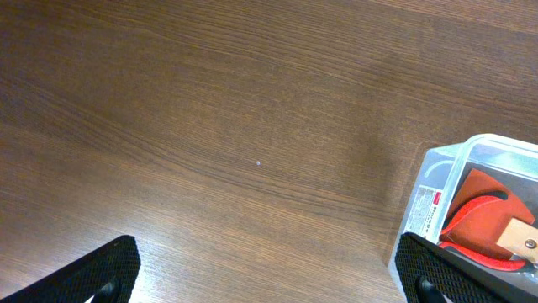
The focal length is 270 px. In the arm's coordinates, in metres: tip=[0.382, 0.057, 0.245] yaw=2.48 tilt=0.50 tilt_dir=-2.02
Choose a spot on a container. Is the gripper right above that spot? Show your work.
Container: at (492, 160)
Going straight down, the gripper lands at: (292, 184)
Gap right in the picture ~ 0.232 m
Gap up in the picture ~ 0.032 m
Picture right, in the arm's axes = (cos(yaw), sin(yaw)) = (cos(2.48), sin(2.48)) = (-0.789, 0.614)
Picture up, in the arm's axes = (-sin(yaw), cos(yaw)) = (-0.614, -0.789)
Move = gap right * picture right + gap up * picture up = 0.232 * (-0.789, 0.614) + 0.032 * (-0.614, -0.789) = (-0.203, 0.117) m
Goal = tip + move = (0.382, 0.057) + (-0.203, 0.117) = (0.179, 0.174) m
Length of the move = sqrt((-0.203)**2 + 0.117**2) = 0.234 m
Lined up (within 0.02 m)? 0.234 >= 0.02, so no
